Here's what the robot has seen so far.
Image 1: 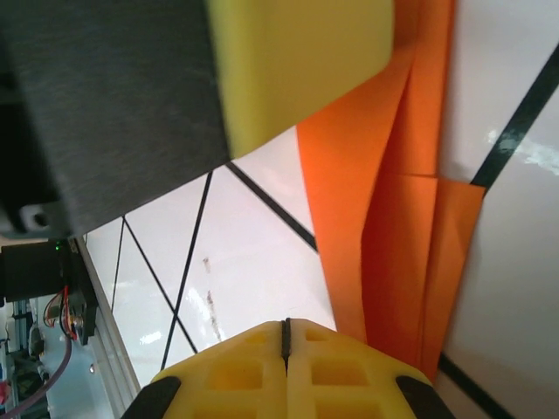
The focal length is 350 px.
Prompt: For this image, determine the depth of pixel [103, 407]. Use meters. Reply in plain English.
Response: Pixel [103, 407] sits 0.343 metres from the camera.

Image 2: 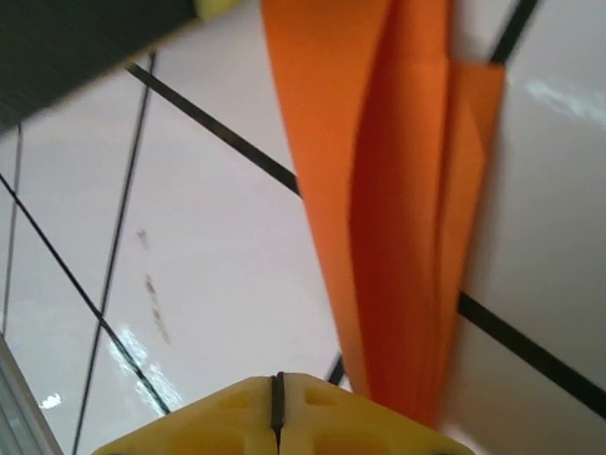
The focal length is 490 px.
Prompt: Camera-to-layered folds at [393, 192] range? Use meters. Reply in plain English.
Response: The depth of the layered folds at [393, 192] is 0.098 metres.

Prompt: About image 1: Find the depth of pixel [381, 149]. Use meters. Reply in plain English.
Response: The scene depth at pixel [381, 149] is 0.084 metres.

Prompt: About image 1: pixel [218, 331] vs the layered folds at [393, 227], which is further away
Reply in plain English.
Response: Of pixel [218, 331] and the layered folds at [393, 227], the more remote from the camera is pixel [218, 331].

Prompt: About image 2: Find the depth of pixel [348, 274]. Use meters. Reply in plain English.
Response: From the lens, pixel [348, 274] is about 0.105 metres away.

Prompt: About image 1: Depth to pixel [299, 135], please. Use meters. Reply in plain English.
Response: The image puts pixel [299, 135] at a depth of 0.103 metres.

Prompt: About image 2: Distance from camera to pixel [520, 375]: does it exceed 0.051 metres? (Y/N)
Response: Y

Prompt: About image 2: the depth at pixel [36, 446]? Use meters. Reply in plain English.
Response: The depth of pixel [36, 446] is 0.268 metres.

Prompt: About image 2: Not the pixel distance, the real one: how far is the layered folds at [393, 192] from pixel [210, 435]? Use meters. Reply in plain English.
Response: The estimated distance from pixel [210, 435] to the layered folds at [393, 192] is 0.056 metres.

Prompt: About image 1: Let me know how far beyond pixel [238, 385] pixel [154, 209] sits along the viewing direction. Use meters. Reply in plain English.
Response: The additional distance from the camera to pixel [154, 209], beyond pixel [238, 385], is 0.138 metres.

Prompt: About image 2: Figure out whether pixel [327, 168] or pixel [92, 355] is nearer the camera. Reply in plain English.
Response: Depth-wise, of pixel [92, 355] and pixel [327, 168], the nearer is pixel [327, 168].

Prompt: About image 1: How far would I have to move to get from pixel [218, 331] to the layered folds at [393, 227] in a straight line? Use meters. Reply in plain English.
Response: Taking depth into account, pixel [218, 331] and the layered folds at [393, 227] are 0.107 metres apart.

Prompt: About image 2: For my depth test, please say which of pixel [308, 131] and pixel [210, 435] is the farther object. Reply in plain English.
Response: Measured from the camera, the farther of pixel [308, 131] and pixel [210, 435] is pixel [308, 131].

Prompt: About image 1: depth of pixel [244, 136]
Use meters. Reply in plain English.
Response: From the lens, pixel [244, 136] is about 0.053 metres away.

